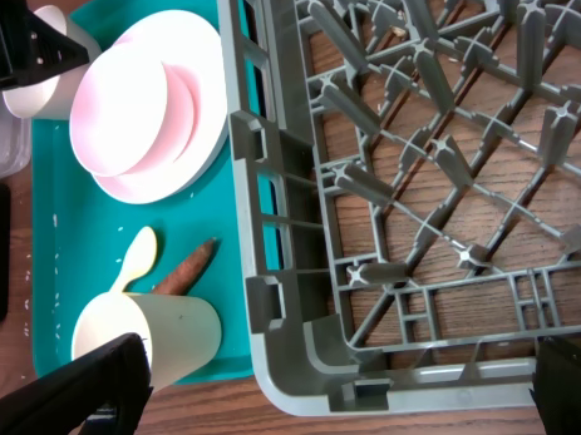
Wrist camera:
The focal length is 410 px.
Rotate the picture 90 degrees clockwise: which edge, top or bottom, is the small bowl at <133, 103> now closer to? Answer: Top
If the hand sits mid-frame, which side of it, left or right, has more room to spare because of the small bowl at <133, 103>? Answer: Right
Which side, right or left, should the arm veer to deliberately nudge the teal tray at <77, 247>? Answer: Left
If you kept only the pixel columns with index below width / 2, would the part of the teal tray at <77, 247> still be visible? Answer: Yes
